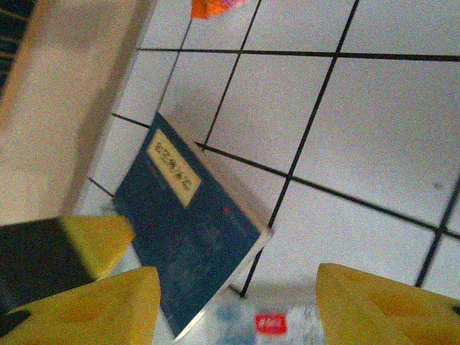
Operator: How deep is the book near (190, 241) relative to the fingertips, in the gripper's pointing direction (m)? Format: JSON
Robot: {"value_m": 0.131}
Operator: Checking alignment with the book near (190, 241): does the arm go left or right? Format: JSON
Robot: {"value": "left"}
